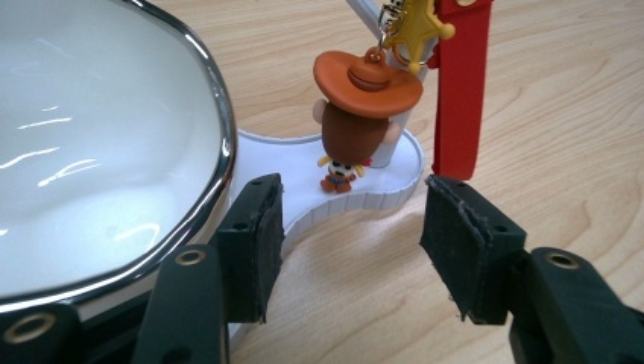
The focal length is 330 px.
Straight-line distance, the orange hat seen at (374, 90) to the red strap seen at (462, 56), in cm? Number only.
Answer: 3.2
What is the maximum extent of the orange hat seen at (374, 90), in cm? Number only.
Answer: 3.9
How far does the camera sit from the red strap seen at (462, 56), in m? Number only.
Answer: 0.115
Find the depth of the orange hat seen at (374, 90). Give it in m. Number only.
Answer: 0.119
